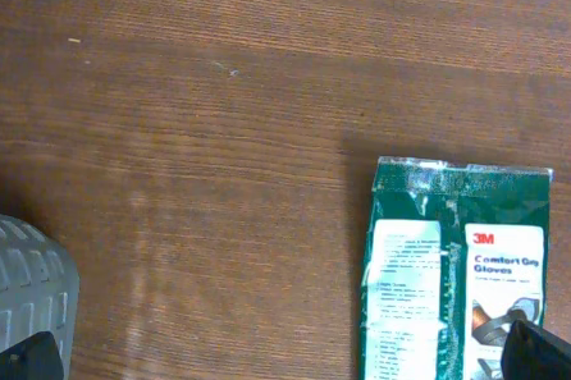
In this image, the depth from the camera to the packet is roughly 29.7 cm.
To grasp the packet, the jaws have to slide right.
